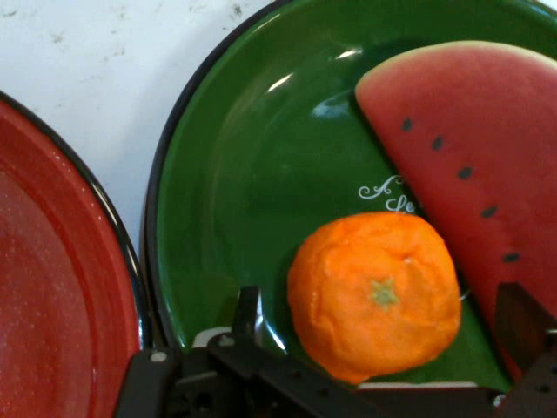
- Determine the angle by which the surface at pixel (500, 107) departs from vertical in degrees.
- 52°
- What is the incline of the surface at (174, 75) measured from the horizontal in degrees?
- 0°
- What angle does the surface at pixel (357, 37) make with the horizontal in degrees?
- 48°
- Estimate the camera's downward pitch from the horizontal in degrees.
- 75°
